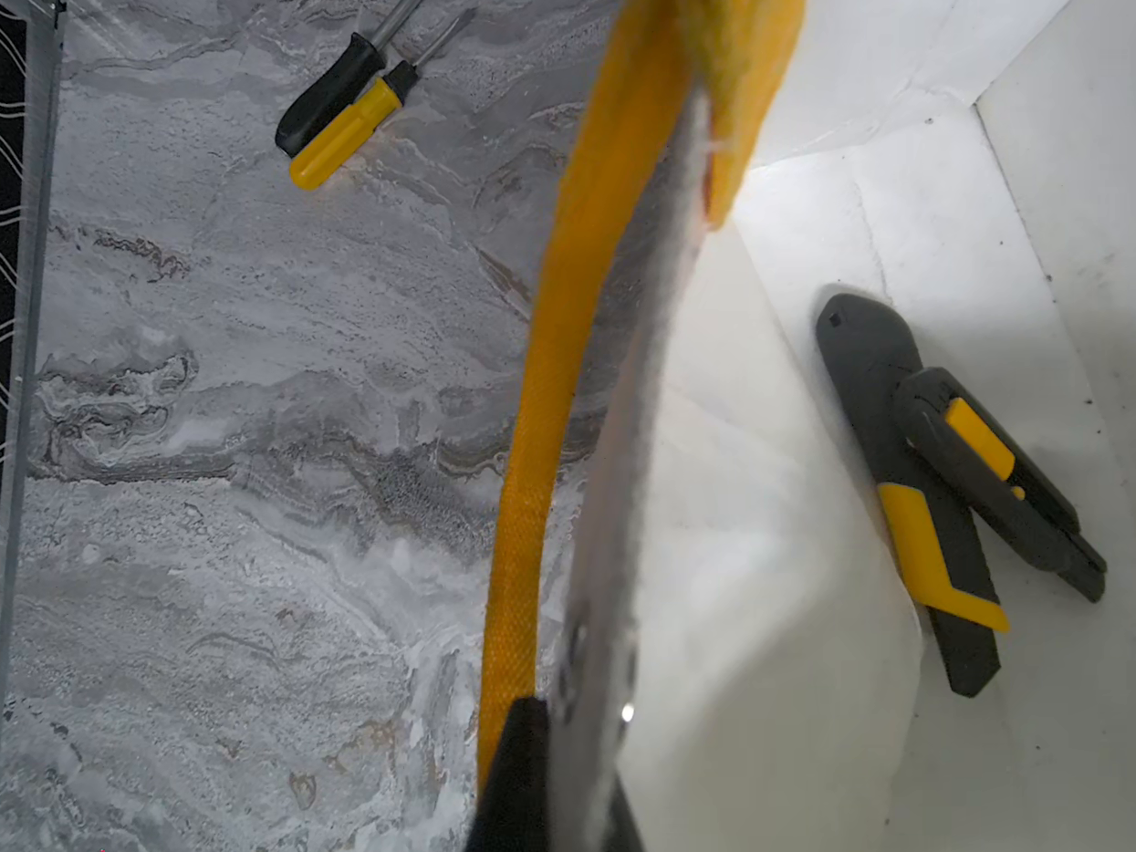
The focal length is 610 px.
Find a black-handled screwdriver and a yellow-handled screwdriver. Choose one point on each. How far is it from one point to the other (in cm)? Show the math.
Black-handled screwdriver: pixel (344, 79), depth ≈ 35.0 cm
Yellow-handled screwdriver: pixel (344, 136), depth ≈ 34.7 cm
Difference in the image plane ≈ 3.1 cm
Depth difference = 35.0 − 34.7 = 0.3 cm
Distance = √(difference in the image plane² + depth difference²) = √(3.1² + 0.3²) = 3.1 cm
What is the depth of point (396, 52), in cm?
36.6
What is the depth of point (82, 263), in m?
0.384
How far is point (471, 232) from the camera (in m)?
0.334
